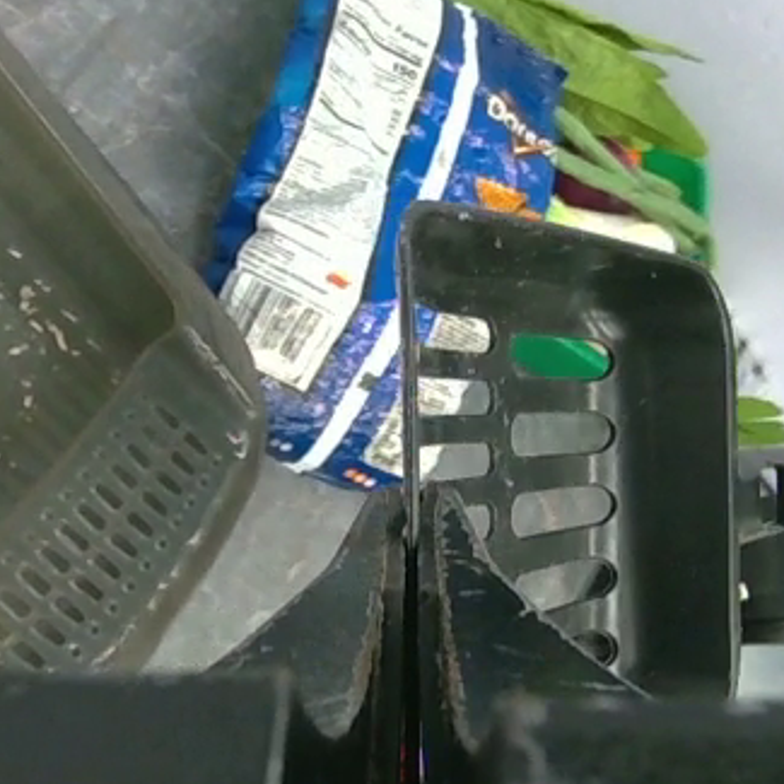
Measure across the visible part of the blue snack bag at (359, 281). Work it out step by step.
Real size ≈ 27.5 cm
Edge pixels: (294, 472), (456, 2)
Size in pixels = √((456 − 294)² + (472 − 2)²) = 497 px
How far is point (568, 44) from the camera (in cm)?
59.9
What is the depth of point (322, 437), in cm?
47.5
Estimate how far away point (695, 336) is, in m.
0.202
